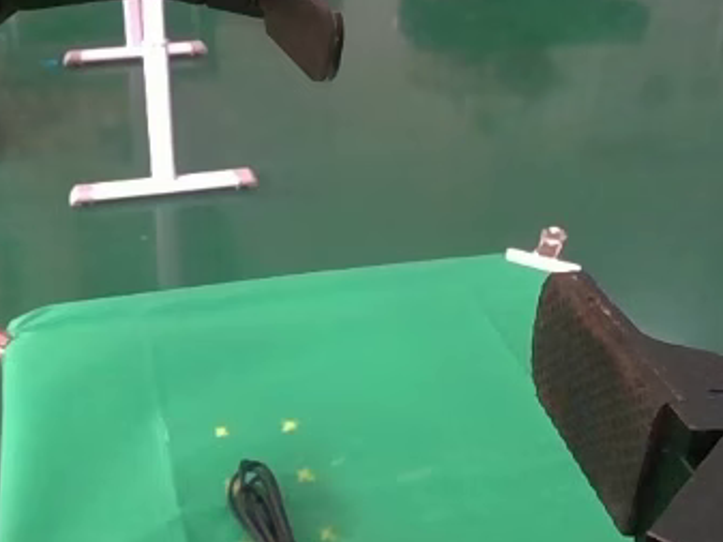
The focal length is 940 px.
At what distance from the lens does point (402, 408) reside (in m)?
0.842

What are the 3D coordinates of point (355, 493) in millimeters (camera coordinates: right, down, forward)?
(-8, 176, 753)

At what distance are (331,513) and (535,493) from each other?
164 millimetres

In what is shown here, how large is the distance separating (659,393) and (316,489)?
65.5 cm

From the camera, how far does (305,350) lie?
0.896m

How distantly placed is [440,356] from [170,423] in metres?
0.266

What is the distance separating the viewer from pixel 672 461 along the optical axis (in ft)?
0.393

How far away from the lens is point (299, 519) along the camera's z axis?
0.727m

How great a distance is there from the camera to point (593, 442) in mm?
139

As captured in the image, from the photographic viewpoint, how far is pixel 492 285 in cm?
102.1

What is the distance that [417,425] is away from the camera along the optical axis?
827 mm

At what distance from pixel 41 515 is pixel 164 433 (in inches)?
5.07

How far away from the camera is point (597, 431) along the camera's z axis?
13.6cm

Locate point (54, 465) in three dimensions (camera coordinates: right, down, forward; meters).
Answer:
(-0.251, 0.161, 0.740)

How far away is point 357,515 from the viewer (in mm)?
737

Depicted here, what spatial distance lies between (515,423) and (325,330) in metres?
0.198

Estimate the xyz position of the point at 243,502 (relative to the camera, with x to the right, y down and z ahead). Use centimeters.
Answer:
(-9.3, 18.0, 72.4)
